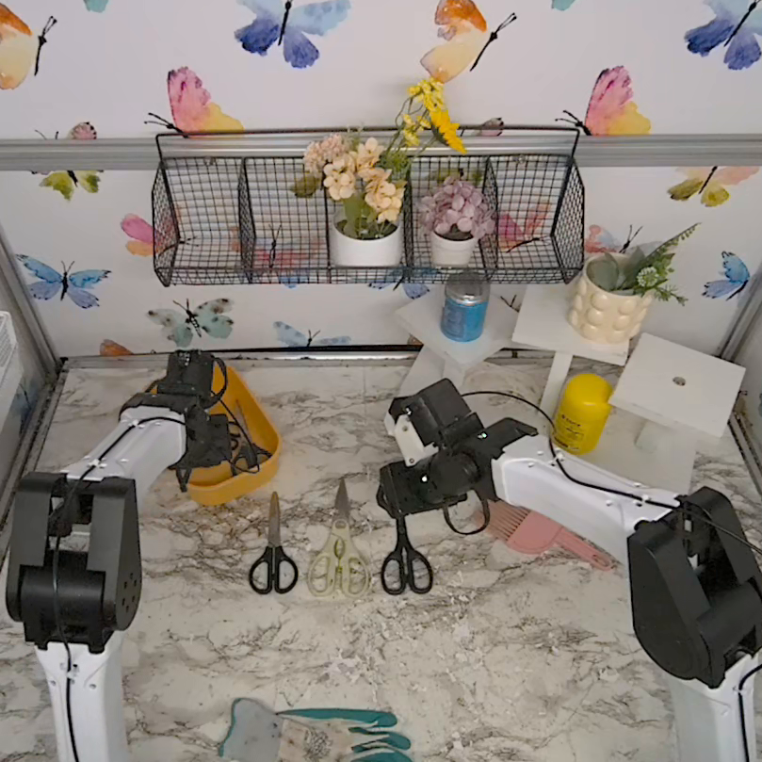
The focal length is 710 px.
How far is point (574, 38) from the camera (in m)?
0.873
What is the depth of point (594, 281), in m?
0.887
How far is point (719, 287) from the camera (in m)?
1.165
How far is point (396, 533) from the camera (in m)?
1.020
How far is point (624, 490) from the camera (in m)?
0.598
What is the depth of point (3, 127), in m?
0.947
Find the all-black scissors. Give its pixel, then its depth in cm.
(402, 569), 98.3 cm
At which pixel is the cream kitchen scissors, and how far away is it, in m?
(340, 563), 0.983 m
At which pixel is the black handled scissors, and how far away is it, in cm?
(276, 568), 98.3 cm
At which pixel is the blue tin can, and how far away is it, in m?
(466, 299), 0.986 m
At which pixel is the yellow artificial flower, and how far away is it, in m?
(432, 94), 0.835 m
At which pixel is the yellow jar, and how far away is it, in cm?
(581, 422), 103.7 cm
